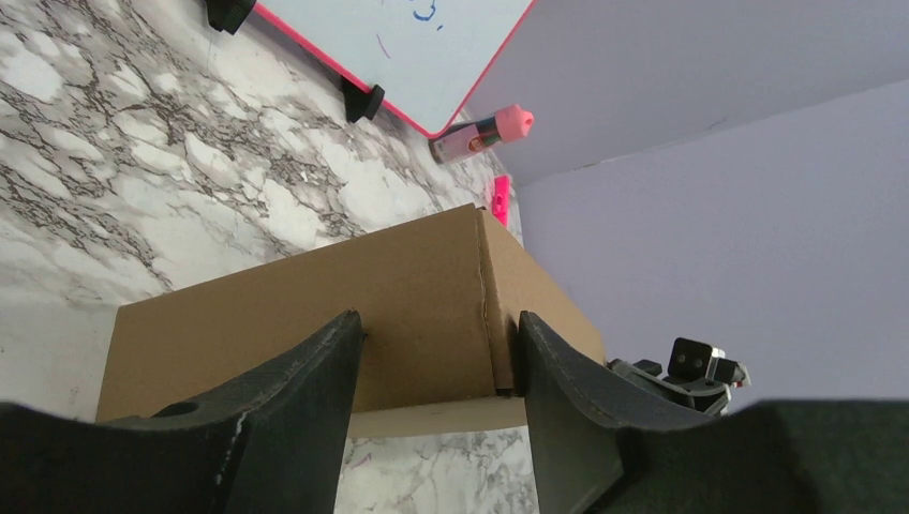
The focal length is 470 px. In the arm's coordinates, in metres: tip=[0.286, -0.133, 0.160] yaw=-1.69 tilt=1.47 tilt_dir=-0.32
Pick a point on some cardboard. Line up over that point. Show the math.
Cardboard: at (440, 278)
Going straight down, the gripper lands at: (436, 321)
Error right in the picture ≈ -0.010 m
Error up in the picture ≈ 0.010 m
Picture right, in the arm's axes = (cos(yaw), sin(yaw)) = (cos(-1.69), sin(-1.69)) = (-0.119, -0.993)
Picture up, in the arm's axes = (-sin(yaw), cos(yaw)) = (0.993, -0.119)
Move = error right × picture right + error up × picture up = -0.010 × (-0.119, -0.993) + 0.010 × (0.993, -0.119) = (0.011, 0.009) m
New position = tip + move = (0.286, -0.133) + (0.011, 0.009) = (0.297, -0.124) m
Distance to move = √(0.011² + 0.009²) = 0.014 m
Lined up before moving (within 0.02 m)? 0.014 < 0.02, so yes
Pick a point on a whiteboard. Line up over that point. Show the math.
Whiteboard: at (418, 47)
Going straight down, the gripper lands at: (436, 321)
Error right in the picture ≈ 0.125 m (measured parallel to the ground, though from here the point appears left of the landing spot)
Error up in the picture ≈ 0.326 m
Picture right, in the arm's axes = (cos(yaw), sin(yaw)) = (cos(-1.69), sin(-1.69)) = (-0.119, -0.993)
Picture up, in the arm's axes = (-sin(yaw), cos(yaw)) = (0.993, -0.119)
Move = error right × picture right + error up × picture up = 0.125 × (-0.119, -0.993) + 0.326 × (0.993, -0.119) = (0.309, -0.163) m
New position = tip + move = (0.286, -0.133) + (0.309, -0.163) = (0.595, -0.296) m
Distance to move = √(0.309² + (-0.163)²) = 0.349 m
Lined up before moving (within 0.02 m)? 0.349 ≥ 0.02, so no
